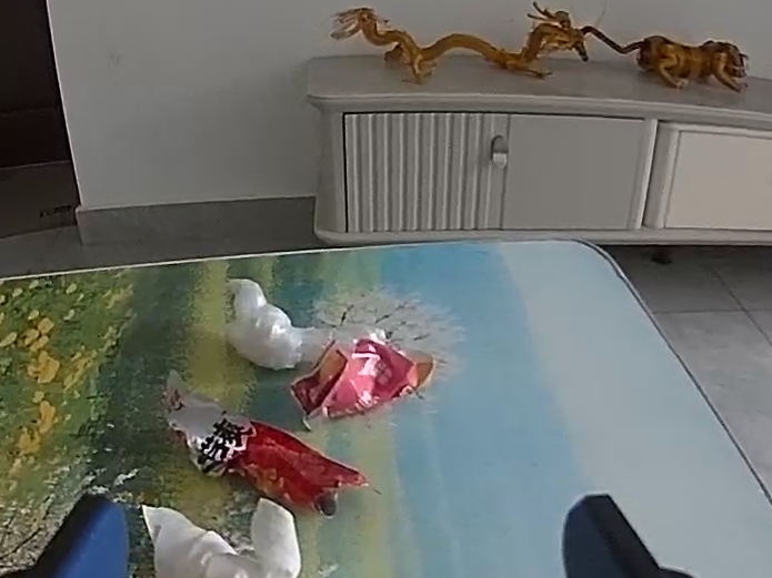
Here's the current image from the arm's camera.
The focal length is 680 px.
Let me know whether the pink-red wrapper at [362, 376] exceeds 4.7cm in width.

Nope.

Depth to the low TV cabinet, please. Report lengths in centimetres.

118.5cm.

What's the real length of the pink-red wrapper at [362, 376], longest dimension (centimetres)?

7.5cm.

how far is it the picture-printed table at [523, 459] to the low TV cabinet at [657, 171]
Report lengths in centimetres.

105.3cm.

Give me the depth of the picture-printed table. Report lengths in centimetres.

32.9cm.

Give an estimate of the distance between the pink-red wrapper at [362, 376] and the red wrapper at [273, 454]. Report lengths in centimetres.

6.6cm.

